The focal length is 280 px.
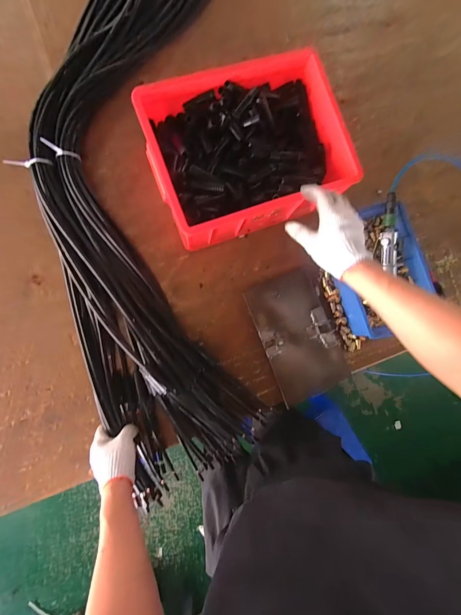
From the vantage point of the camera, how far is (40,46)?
0.687 m

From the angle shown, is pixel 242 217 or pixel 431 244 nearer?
pixel 242 217

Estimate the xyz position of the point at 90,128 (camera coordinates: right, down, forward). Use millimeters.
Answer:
(-323, -412, 653)

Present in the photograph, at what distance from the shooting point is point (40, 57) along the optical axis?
68.4cm

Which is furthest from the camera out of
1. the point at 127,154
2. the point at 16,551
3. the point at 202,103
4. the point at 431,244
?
the point at 16,551

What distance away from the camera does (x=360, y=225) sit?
47.4cm

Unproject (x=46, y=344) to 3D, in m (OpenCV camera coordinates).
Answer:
(-0.401, 0.081, 0.619)

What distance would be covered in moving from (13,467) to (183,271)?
1.835ft

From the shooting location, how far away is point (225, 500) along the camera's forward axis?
599 mm

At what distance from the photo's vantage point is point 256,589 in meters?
0.278

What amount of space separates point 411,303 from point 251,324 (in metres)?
0.351

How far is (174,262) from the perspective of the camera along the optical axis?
2.218ft

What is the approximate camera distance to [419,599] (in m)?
0.210

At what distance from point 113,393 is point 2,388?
0.234 m

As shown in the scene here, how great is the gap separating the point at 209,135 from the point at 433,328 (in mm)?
544

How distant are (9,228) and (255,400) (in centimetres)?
68.1

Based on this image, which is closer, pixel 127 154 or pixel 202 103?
pixel 202 103

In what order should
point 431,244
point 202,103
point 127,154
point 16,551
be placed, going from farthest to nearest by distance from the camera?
point 16,551 → point 431,244 → point 127,154 → point 202,103

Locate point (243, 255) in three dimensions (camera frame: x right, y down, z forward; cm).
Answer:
(3.2, -12.8, 70.1)

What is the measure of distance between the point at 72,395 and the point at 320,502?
0.543m

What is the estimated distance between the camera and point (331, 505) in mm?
326

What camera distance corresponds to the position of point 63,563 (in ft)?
4.256
